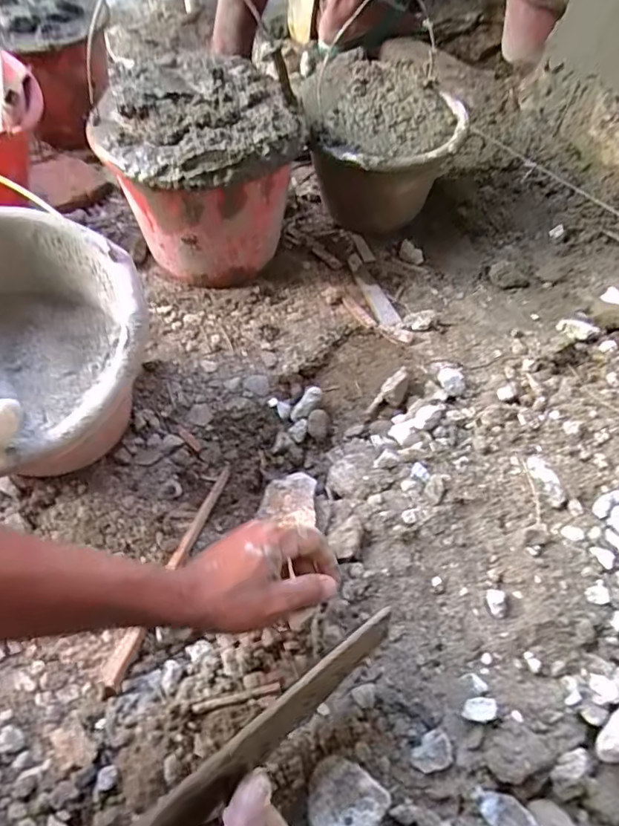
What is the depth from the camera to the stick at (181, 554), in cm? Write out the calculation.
Edges: (229, 465), (103, 694)
True span across the view ≈ 27.7 cm
Span in pixels = √((229 − 103)² + (694 − 465)²) = 261 px
Focal length ≈ 540 px
Depth = focal length × true span ÷ span in pixels = 540 × 27.7 ÷ 261 = 57.3 cm
